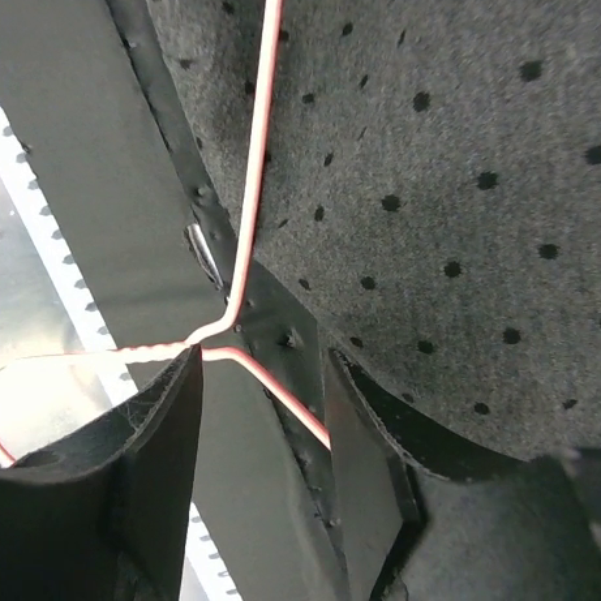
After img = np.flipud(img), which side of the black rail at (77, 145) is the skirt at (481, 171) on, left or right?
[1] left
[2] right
2
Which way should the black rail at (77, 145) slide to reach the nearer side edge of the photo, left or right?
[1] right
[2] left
2
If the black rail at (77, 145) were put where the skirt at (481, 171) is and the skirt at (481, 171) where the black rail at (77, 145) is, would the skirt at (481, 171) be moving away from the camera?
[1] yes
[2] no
1
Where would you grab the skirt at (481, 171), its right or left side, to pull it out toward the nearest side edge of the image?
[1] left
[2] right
2
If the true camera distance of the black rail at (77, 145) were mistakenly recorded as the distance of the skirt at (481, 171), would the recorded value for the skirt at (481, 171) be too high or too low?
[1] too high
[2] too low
1
